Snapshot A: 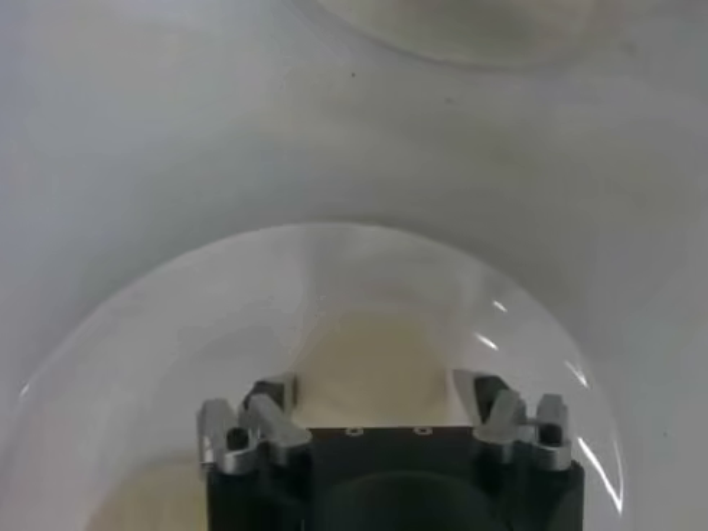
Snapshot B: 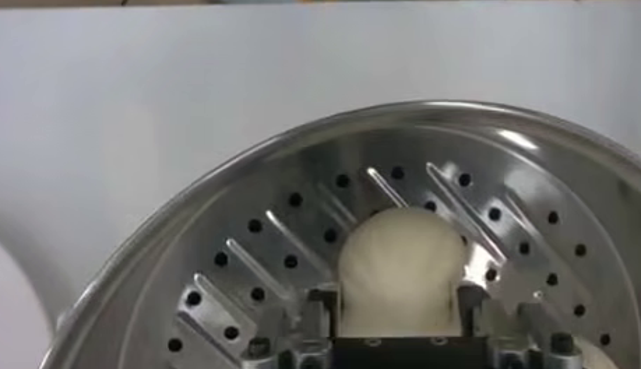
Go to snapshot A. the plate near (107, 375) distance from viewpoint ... 216 mm
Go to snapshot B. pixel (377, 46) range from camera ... 371 mm
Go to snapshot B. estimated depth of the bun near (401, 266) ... 224 mm
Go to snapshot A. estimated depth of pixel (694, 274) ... 275 mm
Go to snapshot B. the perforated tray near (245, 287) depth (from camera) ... 232 mm
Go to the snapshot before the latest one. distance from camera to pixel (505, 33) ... 253 mm
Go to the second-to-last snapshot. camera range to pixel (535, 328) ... 247 mm
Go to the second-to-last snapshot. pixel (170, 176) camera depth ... 230 mm
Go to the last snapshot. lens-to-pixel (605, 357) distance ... 230 mm
